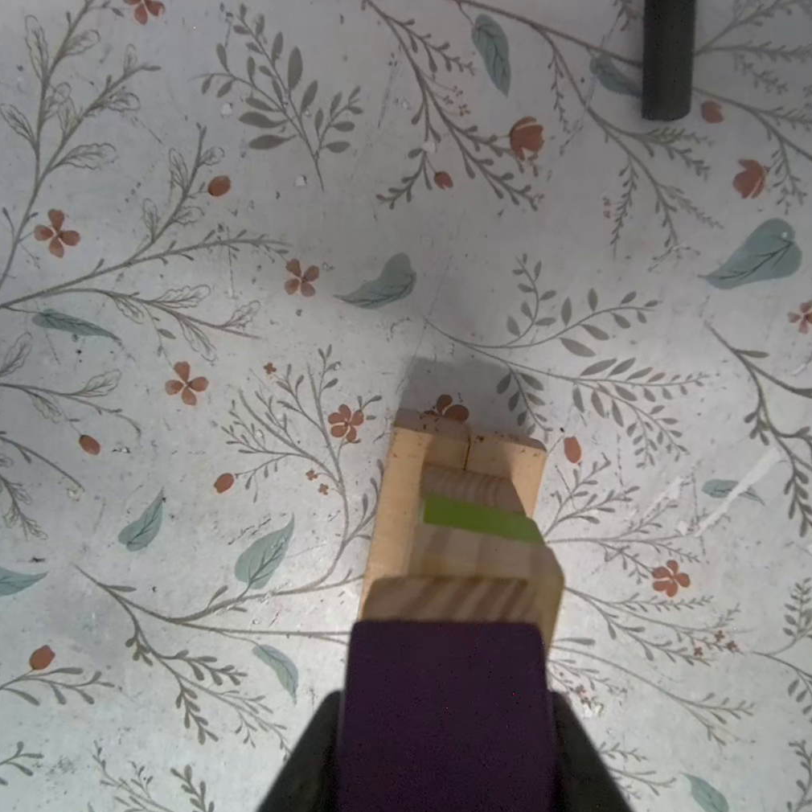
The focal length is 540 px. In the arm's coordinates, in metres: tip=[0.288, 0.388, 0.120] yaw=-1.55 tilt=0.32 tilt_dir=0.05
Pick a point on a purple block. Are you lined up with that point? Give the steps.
Purple block: pixel (444, 751)
Where the gripper would land: (440, 722)
Gap right in the picture ≈ 0.001 m
Gap up in the picture ≈ 0.013 m (measured parallel to the ground, though from here the point appears below the landing spot)
Picture right, in the arm's axes = (cos(yaw), sin(yaw)) = (cos(-1.55), sin(-1.55)) = (0.021, -1.000)
Picture up, in the arm's axes = (-sin(yaw), cos(yaw)) = (1.000, 0.021)
Move = gap right × picture right + gap up × picture up = 0.001 × (0.021, -1.000) + 0.013 × (1.000, 0.021) = (0.013, -0.001) m
New position = tip + move = (0.288, 0.388) + (0.013, -0.001) = (0.301, 0.387) m
Distance to move = √(0.013² + (-0.001)²) = 0.013 m
Lined up (within 0.02 m)? 0.013 < 0.02, so yes
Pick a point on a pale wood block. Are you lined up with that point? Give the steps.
Pale wood block: pixel (503, 456)
Where the gripper would land: (440, 722)
Gap right in the picture ≈ 0.020 m
Gap up in the picture ≈ 0.026 m
Picture right, in the arm's axes = (cos(yaw), sin(yaw)) = (cos(-1.55), sin(-1.55)) = (0.021, -1.000)
Picture up, in the arm's axes = (-sin(yaw), cos(yaw)) = (1.000, 0.021)
Move = gap right × picture right + gap up × picture up = 0.020 × (0.021, -1.000) + 0.026 × (1.000, 0.021) = (0.026, -0.019) m
New position = tip + move = (0.288, 0.388) + (0.026, -0.019) = (0.314, 0.369) m
Distance to move = √(0.026² + (-0.019)²) = 0.032 m
Lined up (within 0.02 m)? 0.032 ≥ 0.02, so no
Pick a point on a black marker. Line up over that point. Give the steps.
Black marker: pixel (675, 30)
Where the gripper would land: (440, 722)
Gap right in the picture ≈ 0.072 m
Gap up in the picture ≈ 0.148 m
Picture right, in the arm's axes = (cos(yaw), sin(yaw)) = (cos(-1.55), sin(-1.55)) = (0.021, -1.000)
Picture up, in the arm's axes = (-sin(yaw), cos(yaw)) = (1.000, 0.021)
Move = gap right × picture right + gap up × picture up = 0.072 × (0.021, -1.000) + 0.148 × (1.000, 0.021) = (0.150, -0.069) m
New position = tip + move = (0.288, 0.388) + (0.150, -0.069) = (0.438, 0.319) m
Distance to move = √(0.150² + (-0.069)²) = 0.165 m
Lined up before moving (within 0.02 m)? 0.165 ≥ 0.02, so no
